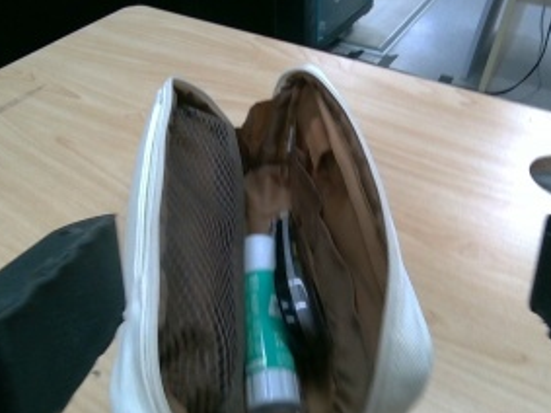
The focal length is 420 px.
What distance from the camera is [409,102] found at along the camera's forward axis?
1.274 ft

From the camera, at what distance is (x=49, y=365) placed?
0.215ft

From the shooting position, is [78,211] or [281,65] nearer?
[78,211]

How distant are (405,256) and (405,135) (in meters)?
0.128

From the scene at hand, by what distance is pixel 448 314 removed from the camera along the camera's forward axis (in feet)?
0.798

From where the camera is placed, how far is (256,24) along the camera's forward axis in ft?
4.606

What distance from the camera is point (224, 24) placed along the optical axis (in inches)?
56.47

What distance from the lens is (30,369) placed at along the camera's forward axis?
0.203 ft

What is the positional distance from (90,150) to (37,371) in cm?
33.3

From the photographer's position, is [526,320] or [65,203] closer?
[526,320]

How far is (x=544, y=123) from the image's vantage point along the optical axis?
0.356 meters

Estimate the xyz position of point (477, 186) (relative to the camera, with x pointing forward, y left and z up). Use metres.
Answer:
(0.311, -0.152, 0.015)

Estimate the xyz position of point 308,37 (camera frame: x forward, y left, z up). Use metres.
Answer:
(1.483, -0.118, 0.595)

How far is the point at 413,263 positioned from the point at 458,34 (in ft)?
6.116

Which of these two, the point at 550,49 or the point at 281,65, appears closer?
the point at 281,65

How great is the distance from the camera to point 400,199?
307 mm

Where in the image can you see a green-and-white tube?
(269, 328)

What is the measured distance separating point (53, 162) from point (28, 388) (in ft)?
1.105
